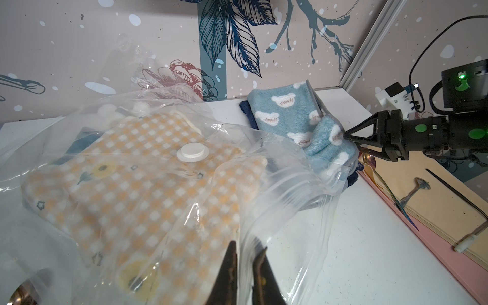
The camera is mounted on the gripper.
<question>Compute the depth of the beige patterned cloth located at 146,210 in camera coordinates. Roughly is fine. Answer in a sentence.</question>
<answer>Seen from the camera, the beige patterned cloth located at 146,210 lies at a depth of 10 in.</answer>
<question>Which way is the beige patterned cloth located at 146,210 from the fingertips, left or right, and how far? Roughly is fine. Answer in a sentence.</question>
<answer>The left/right displacement of the beige patterned cloth located at 146,210 relative to the tool tip is 6 in left.</answer>
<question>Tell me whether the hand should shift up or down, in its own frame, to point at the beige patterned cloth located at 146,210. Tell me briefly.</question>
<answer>Move the gripper down.</answer>
